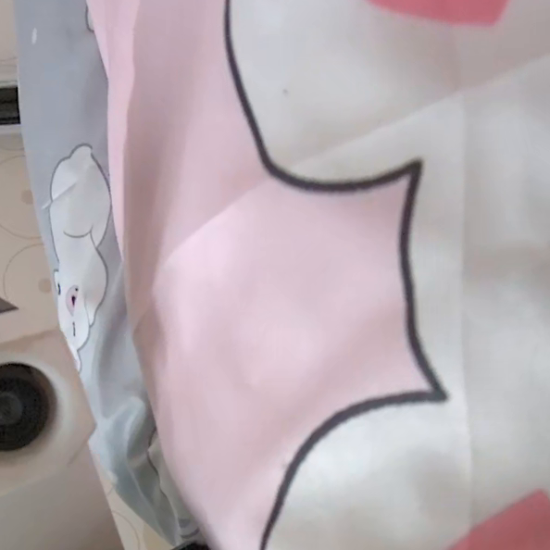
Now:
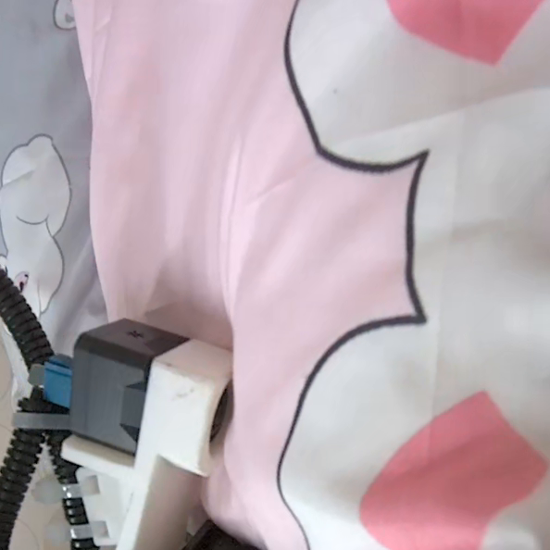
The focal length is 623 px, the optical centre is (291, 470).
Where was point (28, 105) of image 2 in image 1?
[69, 115]
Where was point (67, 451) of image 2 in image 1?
moved
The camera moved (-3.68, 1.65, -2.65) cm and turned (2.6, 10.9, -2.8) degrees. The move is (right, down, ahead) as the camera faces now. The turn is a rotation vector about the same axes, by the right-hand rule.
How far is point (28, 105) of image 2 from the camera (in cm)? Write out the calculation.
In image 1: (69, 115)
Lens distortion: small, but non-square pixels can throw off triangulation
Estimated depth ≈ 39.2 cm
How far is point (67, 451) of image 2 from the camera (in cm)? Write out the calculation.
In image 1: it moved, so can't triangulate
Estimated depth ≈ 19.6 cm
